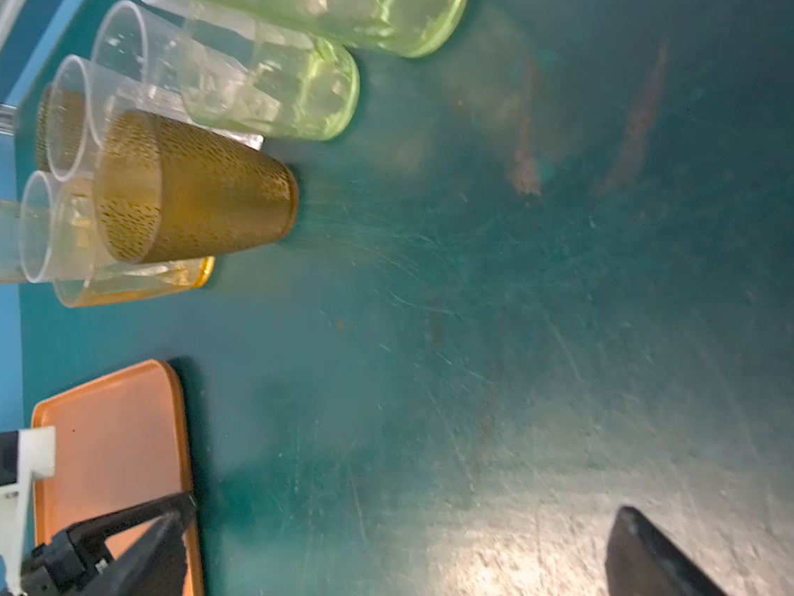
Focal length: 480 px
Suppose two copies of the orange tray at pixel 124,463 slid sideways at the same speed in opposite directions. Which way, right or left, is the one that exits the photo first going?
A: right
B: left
B: left
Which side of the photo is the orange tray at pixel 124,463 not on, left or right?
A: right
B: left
A: right
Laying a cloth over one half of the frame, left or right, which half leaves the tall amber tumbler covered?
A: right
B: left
B: left
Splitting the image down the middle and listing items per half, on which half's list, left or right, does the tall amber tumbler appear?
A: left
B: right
A: left
